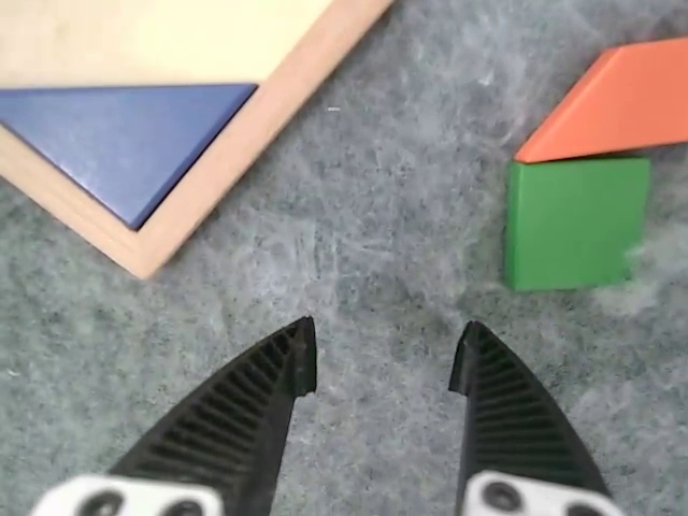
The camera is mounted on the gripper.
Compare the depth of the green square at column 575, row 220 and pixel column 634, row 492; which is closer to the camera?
Pretty sure it's the green square at column 575, row 220.
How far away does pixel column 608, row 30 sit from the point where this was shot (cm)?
Somewhere near 12.5 cm.
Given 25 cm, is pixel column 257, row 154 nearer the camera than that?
yes
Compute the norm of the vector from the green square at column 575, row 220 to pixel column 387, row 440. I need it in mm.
88 mm
